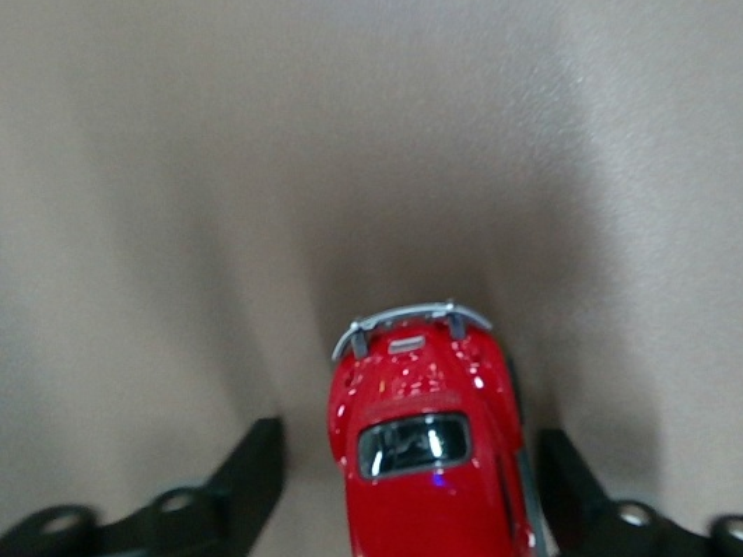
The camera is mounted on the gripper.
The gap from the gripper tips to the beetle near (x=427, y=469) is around 6.1 centimetres.
